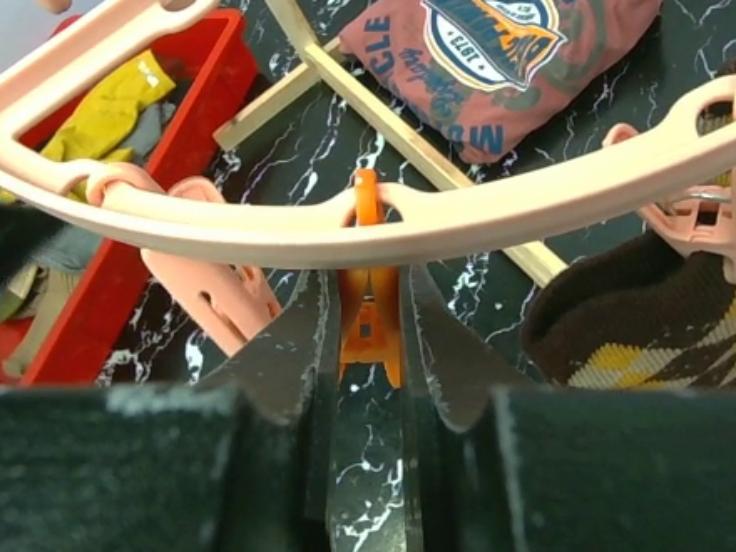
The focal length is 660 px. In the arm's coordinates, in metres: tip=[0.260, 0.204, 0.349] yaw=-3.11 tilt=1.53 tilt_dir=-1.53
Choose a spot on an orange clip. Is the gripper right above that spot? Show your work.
Orange clip: pixel (367, 291)
Spot straight below the gripper: (577, 533)
Error right in the image ≈ 0.007 m, after correcting for the viewing angle (in raw pixels, the point is left of the landing spot)
Error up in the image ≈ -0.015 m, after correcting for the viewing angle (in raw pixels, the point is above the landing spot)
Image right, in the arm's axes = (cos(yaw), sin(yaw)) = (cos(-3.11), sin(-3.11)) = (-1.000, -0.032)
Image up, in the arm's axes = (-sin(yaw), cos(yaw)) = (0.032, -1.000)
Move = error right × image right + error up × image up = 0.007 × (-1.000, -0.032) + (-0.015) × (0.032, -1.000) = (-0.007, 0.015) m
Goal = tip + move = (0.260, 0.204) + (-0.007, 0.015) = (0.253, 0.219) m
Distance to move = √((-0.007)² + 0.015²) = 0.017 m
Lined up (within 0.02 m)? 0.017 < 0.02, so yes
